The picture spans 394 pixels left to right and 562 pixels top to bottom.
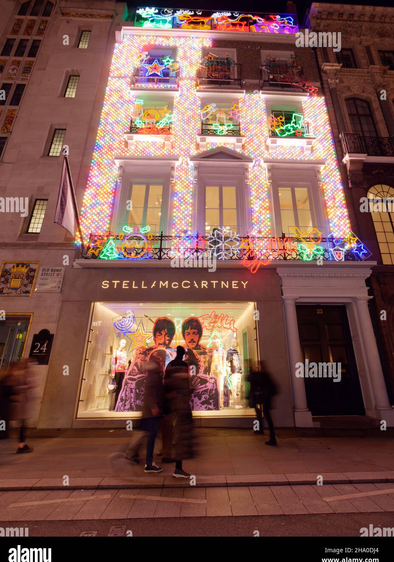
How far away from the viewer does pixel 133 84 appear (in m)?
12.8

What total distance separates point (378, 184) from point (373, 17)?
11.0 meters

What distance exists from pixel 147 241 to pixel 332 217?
7395 millimetres

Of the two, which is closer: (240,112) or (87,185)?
(87,185)

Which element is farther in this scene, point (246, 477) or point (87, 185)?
point (87, 185)

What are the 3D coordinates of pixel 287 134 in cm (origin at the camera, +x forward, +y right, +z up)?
(1214, 408, 660)

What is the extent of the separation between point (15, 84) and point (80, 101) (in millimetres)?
3599

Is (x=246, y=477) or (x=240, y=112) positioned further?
(x=240, y=112)

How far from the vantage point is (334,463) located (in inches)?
213

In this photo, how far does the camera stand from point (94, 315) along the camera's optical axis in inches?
368

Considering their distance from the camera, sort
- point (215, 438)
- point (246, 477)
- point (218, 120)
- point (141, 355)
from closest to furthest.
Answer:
1. point (246, 477)
2. point (215, 438)
3. point (141, 355)
4. point (218, 120)

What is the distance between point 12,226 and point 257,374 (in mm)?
10383

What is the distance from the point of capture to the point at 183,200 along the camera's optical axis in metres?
10.9

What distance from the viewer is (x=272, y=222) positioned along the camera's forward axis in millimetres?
10728

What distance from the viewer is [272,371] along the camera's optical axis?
28.6ft

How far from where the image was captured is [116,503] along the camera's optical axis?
3902mm

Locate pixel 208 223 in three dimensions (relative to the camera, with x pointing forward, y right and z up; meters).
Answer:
(10.70, 0.45, 2.27)

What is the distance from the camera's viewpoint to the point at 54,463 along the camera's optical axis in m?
5.43

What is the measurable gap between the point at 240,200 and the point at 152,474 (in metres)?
9.63

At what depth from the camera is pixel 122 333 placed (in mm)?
9628

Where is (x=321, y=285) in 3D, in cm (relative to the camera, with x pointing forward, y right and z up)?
(963, 443, -16)

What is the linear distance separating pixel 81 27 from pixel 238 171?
12269 mm

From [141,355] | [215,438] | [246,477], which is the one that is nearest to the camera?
[246,477]
